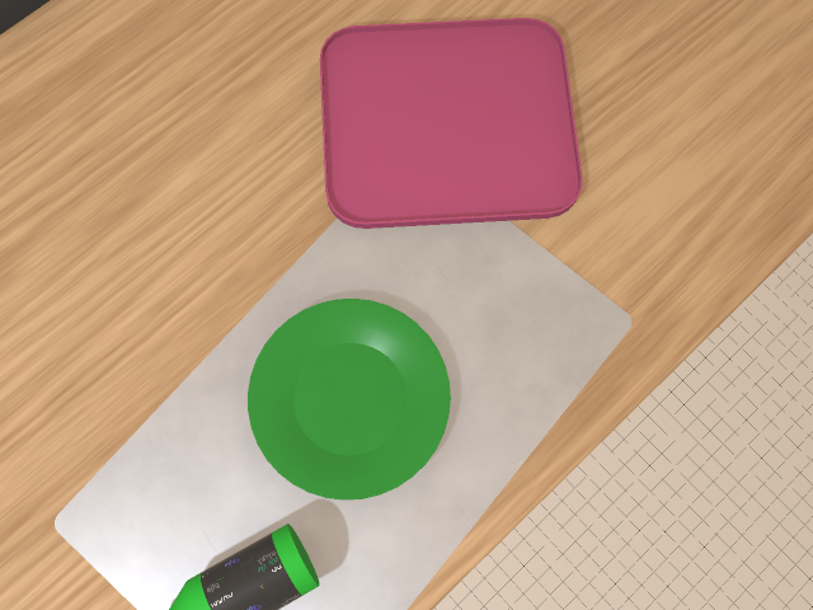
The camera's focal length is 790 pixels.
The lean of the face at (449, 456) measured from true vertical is 90°.
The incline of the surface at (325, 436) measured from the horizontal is 0°.
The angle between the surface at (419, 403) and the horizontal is 22°.
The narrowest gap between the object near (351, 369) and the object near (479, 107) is 7.7 centimeters.
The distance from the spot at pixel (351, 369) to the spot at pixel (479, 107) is 30.0 centimeters.
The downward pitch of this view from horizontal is 74°.
